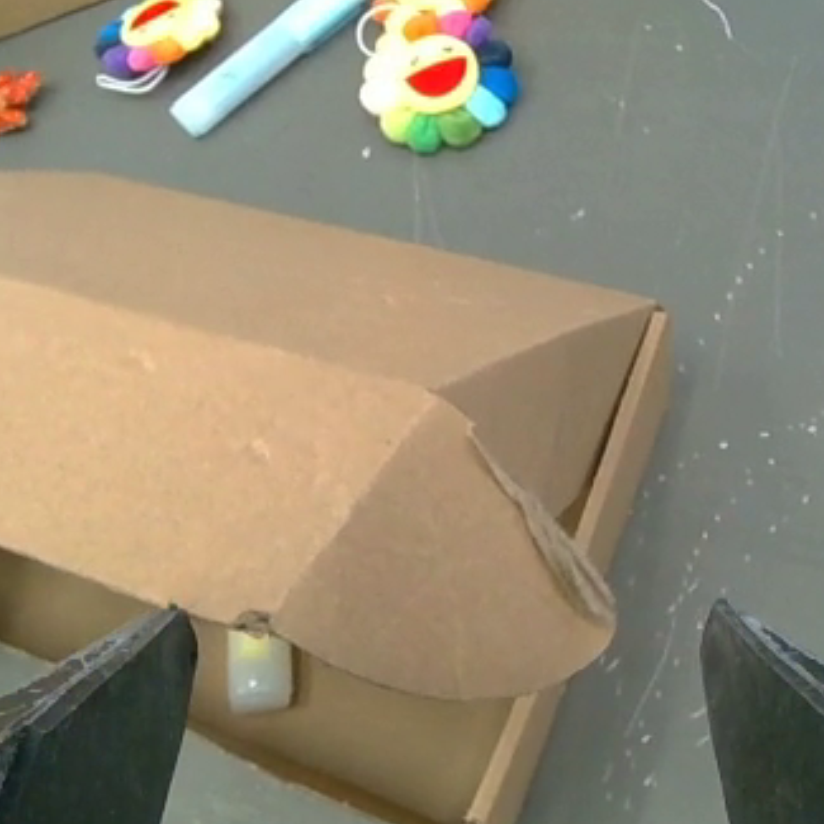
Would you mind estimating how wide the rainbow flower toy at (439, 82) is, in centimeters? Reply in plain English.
7.1 centimetres or so.
